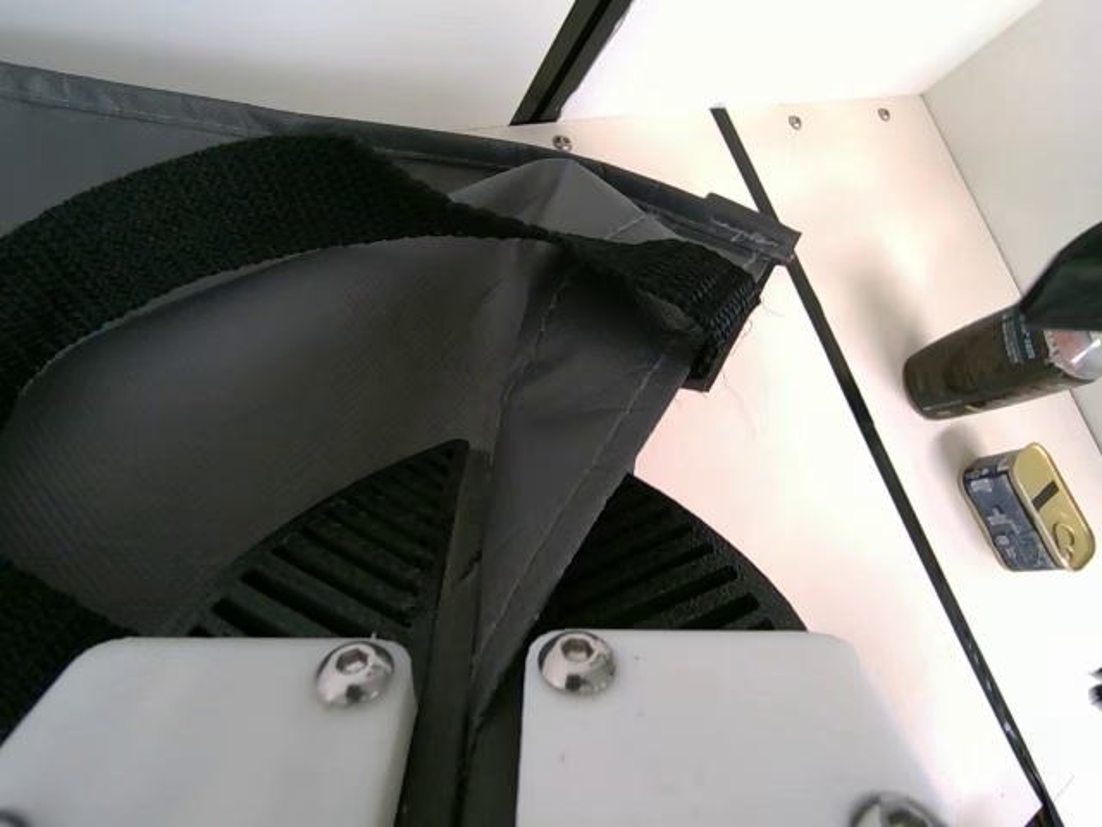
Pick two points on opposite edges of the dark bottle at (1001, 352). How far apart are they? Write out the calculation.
Actual size ≈ 6.8 cm
Opposite edges: (991, 315), (1014, 402)
Apparent size = √((1014 − 991)² + (402 − 315)²) = 90 px
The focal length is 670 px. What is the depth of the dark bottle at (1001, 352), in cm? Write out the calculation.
Depth = focal length × actual size ÷ apparent size = 670 × 6.8 ÷ 90 = 50.6 cm
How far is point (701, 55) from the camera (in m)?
0.490
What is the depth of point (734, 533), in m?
0.452
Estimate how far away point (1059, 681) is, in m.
0.544
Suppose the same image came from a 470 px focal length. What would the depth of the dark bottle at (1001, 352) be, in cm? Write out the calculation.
Depth = focal length × actual size ÷ apparent size = 470 × 6.8 ÷ 90 = 35.5 cm
